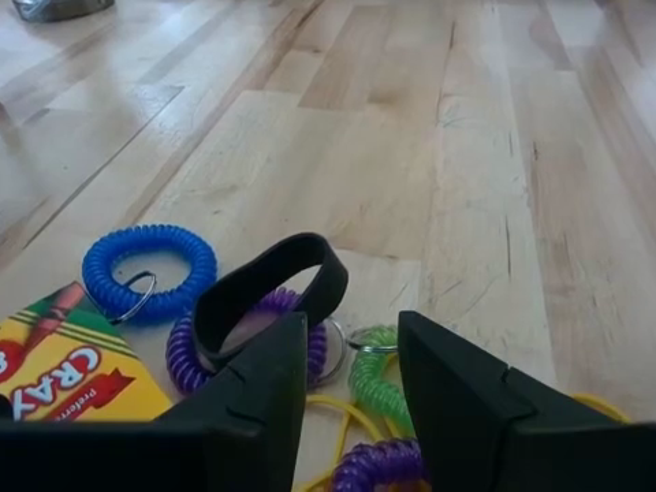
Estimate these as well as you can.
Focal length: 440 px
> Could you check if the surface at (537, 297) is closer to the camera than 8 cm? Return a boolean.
false
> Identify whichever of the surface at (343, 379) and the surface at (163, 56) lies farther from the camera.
surface at (163, 56)
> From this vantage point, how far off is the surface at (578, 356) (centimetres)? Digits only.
14.4
